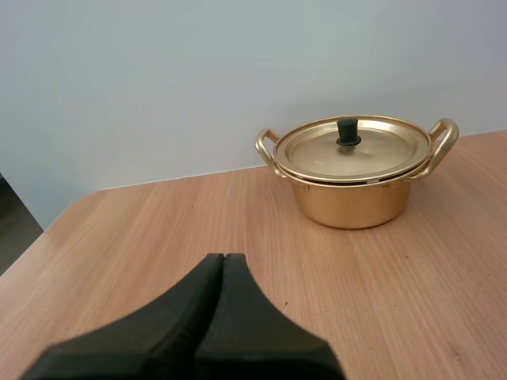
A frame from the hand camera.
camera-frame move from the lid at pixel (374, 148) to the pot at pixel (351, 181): 3.6 centimetres left, 3.6 centimetres down and 4.0 centimetres back
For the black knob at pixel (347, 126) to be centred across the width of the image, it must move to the left.
